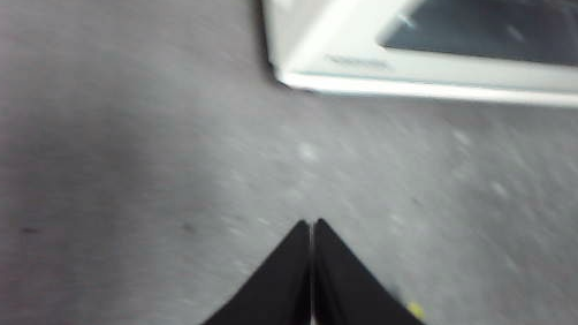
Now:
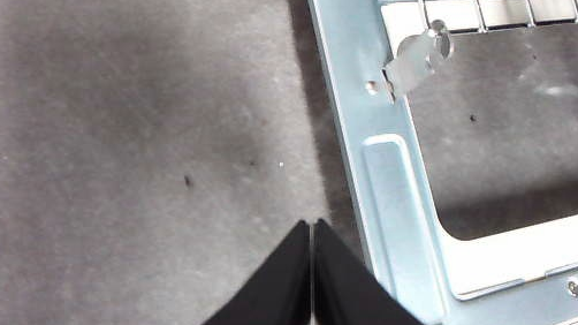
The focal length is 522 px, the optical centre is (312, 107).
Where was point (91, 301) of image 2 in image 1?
[101, 315]
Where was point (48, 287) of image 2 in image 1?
[69, 300]
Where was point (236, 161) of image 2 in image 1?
[225, 216]
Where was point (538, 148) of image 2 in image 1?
[466, 229]
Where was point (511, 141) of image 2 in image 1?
[445, 221]
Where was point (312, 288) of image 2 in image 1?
on the gripper
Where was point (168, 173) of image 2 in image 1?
[172, 219]
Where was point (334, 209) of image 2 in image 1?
hidden
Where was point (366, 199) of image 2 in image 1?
hidden
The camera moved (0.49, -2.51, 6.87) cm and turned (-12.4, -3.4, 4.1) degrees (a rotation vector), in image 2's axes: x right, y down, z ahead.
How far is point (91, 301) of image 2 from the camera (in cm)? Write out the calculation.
Same point in image 1: (101, 315)
Lens distortion: small
Corrected for the turn = (101, 315) rotated by (12.4, 3.4, -4.1) degrees = (158, 202)
Shift in y = 202 - 301 = -99 px
Pixels from centre = 202 - 107 = 95 px
Depth = (focal length * move down - pixels from centre * move ahead) / shift = (522 * (-2.51) - 95 * 6.87) / (-99) = (-1310.22 - 652.65) / (-99) = -1962.87 / (-99) = 19.8 cm
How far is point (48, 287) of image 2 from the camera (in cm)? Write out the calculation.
Same point in image 1: (69, 300)
Lens distortion: small
Corrected for the turn = (69, 300) rotated by (12.4, 3.4, -4.1) degrees = (127, 191)
Shift in y = 191 - 287 = -96 px
Pixels from centre = 191 - 107 = 84 px
Depth = (focal length * move down - pixels from centre * move ahead) / shift = (522 * (-2.51) - 84 * 6.87) / (-96) = (-1310.22 - 577.08) / (-96) = -1887.3 / (-96) = 19.7 cm
